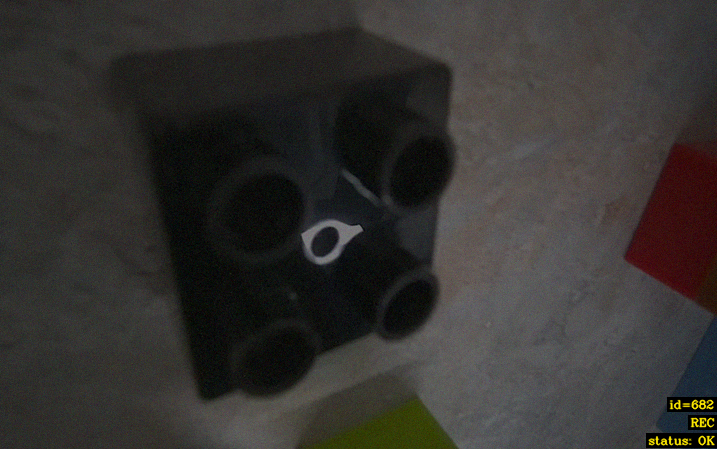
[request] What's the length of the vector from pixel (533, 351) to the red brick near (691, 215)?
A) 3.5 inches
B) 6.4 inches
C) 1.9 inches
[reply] C
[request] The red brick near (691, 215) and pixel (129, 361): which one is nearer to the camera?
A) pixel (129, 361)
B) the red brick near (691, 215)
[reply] A
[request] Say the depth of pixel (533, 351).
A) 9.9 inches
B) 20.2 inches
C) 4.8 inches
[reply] C
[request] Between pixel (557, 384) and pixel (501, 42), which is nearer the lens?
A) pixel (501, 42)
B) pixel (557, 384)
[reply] A
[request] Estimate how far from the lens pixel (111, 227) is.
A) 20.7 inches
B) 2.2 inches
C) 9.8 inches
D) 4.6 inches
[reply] B
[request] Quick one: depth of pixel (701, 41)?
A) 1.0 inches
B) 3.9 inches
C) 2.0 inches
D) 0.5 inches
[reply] B
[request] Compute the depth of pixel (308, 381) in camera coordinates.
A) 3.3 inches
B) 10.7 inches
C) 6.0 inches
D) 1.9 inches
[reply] A
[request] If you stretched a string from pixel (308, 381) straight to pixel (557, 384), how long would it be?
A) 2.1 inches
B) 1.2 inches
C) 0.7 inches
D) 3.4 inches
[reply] D
